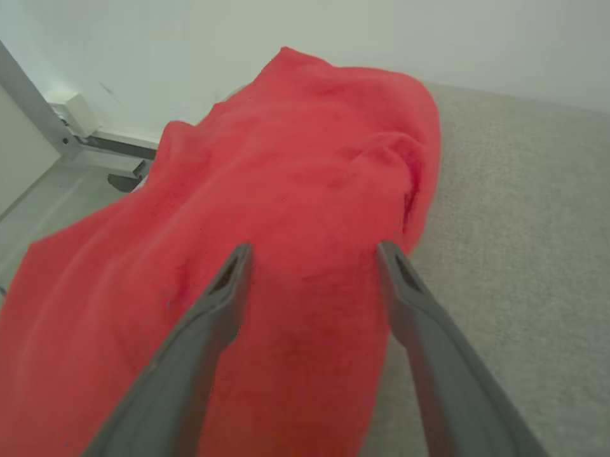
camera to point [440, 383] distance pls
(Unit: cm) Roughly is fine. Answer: 6
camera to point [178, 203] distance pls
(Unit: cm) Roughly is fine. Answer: 18
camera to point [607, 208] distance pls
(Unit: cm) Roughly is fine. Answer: 17
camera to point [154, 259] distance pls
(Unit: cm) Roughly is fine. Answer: 14
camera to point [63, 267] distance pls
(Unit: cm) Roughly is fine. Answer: 16
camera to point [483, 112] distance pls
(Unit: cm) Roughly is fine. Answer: 24
